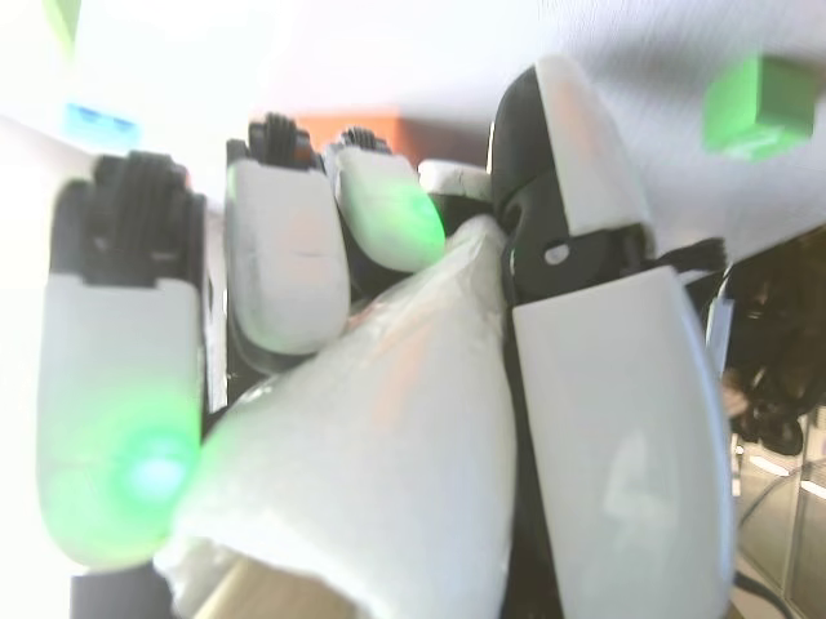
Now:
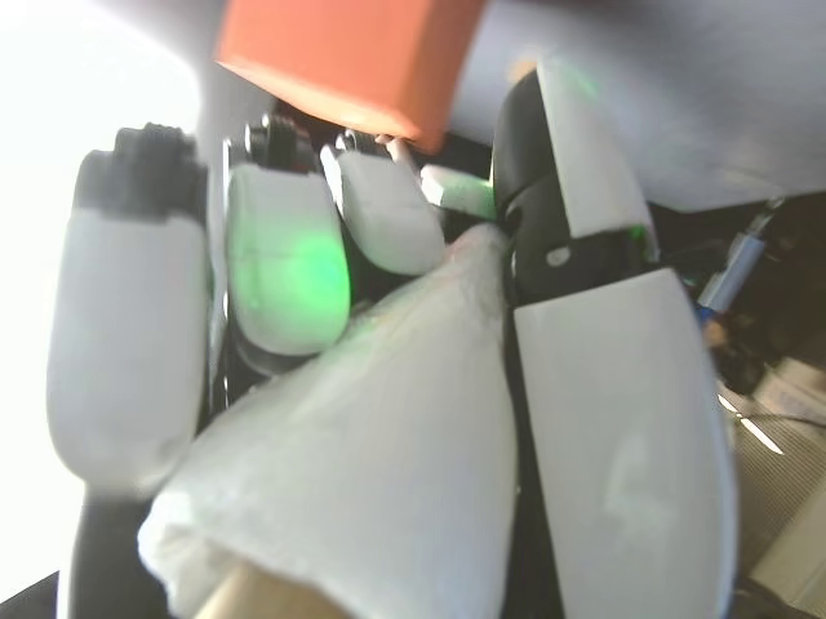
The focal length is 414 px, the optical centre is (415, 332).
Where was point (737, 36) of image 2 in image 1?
[638, 155]
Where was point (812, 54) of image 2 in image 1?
[700, 154]
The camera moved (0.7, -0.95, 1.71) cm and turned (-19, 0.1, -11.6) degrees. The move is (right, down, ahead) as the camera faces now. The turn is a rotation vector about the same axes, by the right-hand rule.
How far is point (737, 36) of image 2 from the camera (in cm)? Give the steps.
Match in image 1: (638, 155)
Lens distortion: too large to triangulate
Depth ≈ 19.6 cm
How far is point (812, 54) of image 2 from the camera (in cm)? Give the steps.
Match in image 1: (700, 154)
Lens distortion: too large to triangulate
Depth ≈ 18.5 cm
